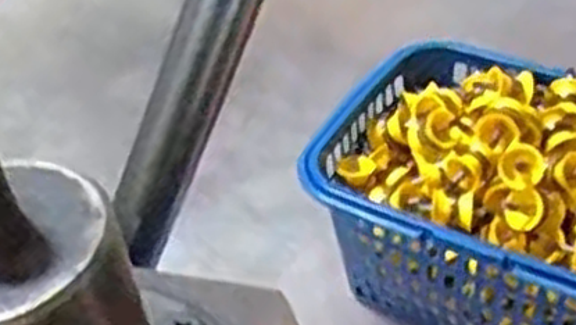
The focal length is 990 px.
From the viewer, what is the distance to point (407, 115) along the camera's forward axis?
0.63 m

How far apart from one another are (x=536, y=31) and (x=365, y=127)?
335 millimetres

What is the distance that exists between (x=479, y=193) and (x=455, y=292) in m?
0.06

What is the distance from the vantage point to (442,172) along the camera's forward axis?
1.876ft

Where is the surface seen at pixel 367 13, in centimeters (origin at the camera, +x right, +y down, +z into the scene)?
(7.3, -13.8, 91.5)

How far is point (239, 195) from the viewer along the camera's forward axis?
74.3cm

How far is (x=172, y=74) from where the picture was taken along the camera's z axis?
182 millimetres

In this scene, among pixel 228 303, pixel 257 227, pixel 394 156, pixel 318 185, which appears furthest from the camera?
pixel 257 227

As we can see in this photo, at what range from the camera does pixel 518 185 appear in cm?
54.0

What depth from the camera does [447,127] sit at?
1.942ft

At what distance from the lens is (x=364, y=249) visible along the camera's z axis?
0.59 meters

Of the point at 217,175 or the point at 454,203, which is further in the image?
the point at 217,175

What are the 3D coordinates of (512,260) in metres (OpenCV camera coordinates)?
(0.117, 0.051, 0.505)

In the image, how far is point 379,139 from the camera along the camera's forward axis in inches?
24.60

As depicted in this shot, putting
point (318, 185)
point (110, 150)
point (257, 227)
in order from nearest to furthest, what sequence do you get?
point (318, 185) < point (257, 227) < point (110, 150)

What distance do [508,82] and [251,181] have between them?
0.23 meters

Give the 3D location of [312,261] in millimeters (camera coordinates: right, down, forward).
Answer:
(17, 67, 662)

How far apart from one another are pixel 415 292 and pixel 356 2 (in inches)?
16.43

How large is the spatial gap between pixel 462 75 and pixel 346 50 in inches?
8.76

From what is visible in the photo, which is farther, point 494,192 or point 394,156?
point 394,156

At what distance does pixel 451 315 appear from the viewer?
57.4cm

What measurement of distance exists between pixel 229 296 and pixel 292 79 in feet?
2.20

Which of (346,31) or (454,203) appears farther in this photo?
(346,31)
